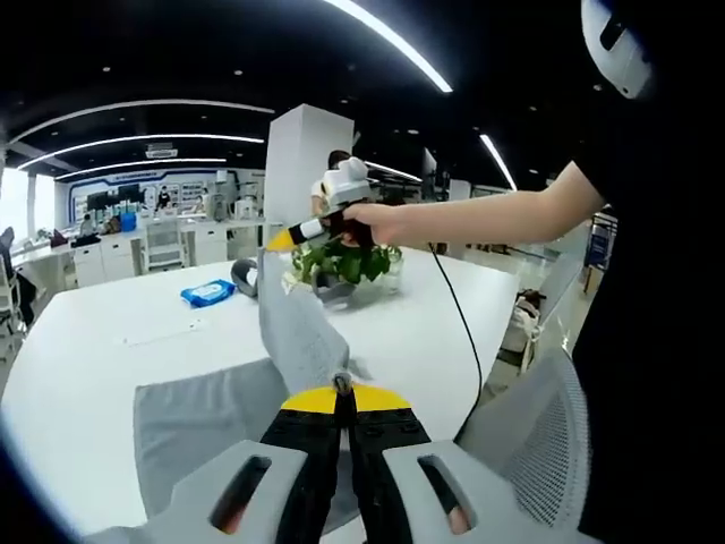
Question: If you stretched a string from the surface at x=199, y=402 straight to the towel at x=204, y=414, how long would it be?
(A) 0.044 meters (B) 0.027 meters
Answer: (B) 0.027 meters

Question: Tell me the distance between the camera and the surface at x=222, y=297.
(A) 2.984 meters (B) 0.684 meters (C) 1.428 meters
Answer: (B) 0.684 meters

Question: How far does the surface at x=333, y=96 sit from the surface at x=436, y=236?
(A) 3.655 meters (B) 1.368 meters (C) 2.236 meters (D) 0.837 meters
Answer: (A) 3.655 meters

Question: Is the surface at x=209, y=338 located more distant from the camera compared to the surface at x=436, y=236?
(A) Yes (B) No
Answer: (A) Yes

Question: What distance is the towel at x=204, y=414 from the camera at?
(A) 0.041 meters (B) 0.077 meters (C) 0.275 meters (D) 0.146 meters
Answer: (C) 0.275 meters

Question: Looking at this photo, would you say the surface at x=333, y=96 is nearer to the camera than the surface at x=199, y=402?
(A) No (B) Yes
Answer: (A) No

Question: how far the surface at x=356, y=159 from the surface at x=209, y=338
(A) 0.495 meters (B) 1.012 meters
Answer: (A) 0.495 meters

